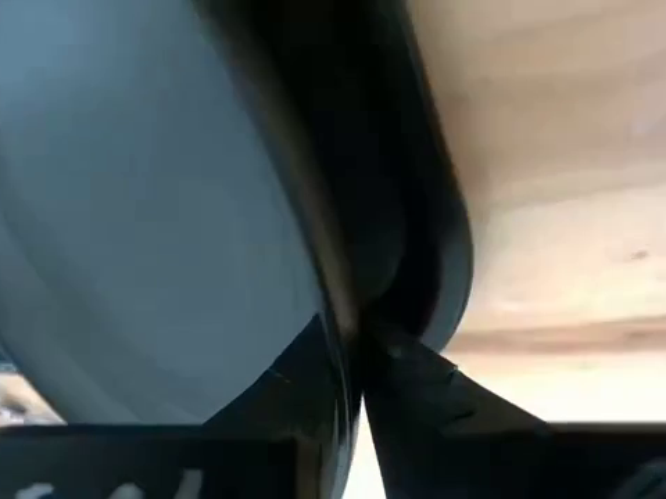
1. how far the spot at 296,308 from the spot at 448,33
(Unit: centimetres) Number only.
9.1
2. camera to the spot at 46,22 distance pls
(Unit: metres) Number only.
0.139
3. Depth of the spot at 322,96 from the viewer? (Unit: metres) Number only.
0.118
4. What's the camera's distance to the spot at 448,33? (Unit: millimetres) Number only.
101
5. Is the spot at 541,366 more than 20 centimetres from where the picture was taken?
no
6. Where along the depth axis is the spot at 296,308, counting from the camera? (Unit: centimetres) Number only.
14.9
